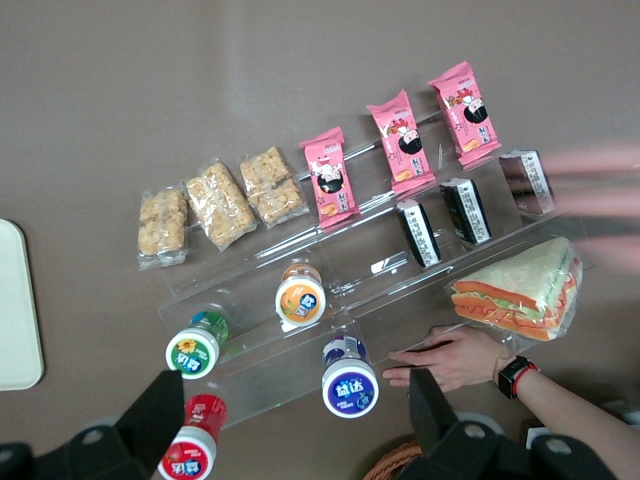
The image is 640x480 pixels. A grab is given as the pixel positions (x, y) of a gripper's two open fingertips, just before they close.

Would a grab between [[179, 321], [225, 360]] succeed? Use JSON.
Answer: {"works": true}

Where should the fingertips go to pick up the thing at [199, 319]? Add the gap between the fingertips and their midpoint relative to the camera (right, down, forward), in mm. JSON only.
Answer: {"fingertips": [[173, 324], [227, 361]], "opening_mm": 77, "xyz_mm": [-146, 122, 455]}

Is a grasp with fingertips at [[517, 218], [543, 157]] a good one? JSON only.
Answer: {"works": false, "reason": "blocked"}

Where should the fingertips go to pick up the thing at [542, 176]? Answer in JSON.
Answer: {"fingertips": [[507, 198], [551, 173]]}

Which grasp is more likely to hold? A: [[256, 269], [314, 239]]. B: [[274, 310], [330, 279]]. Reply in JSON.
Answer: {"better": "B", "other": "misses"}

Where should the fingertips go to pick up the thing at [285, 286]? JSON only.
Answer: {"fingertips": [[269, 291], [333, 299]]}

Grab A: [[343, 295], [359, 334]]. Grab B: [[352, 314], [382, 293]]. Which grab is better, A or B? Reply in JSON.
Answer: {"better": "A", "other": "too_narrow"}

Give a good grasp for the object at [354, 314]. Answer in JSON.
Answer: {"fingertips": [[359, 290], [378, 316]]}

